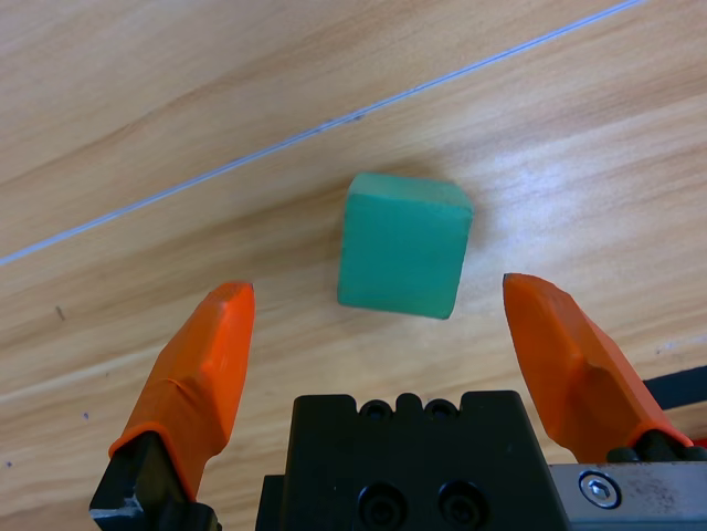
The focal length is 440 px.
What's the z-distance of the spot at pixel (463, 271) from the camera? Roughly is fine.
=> It's about 7 in away.
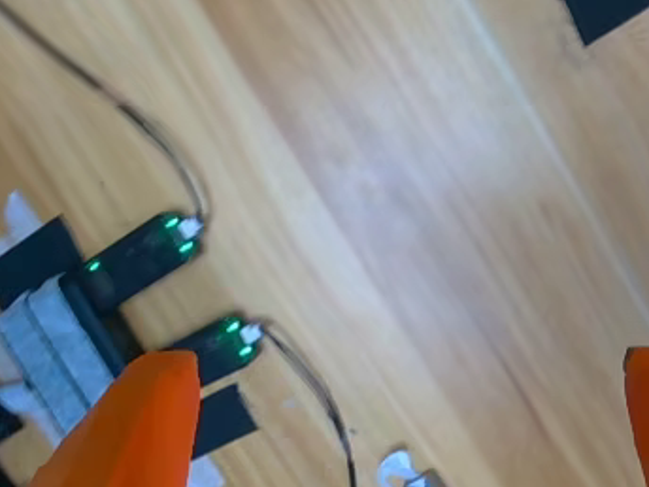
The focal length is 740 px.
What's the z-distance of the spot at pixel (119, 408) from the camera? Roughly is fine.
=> It's about 5 in away.
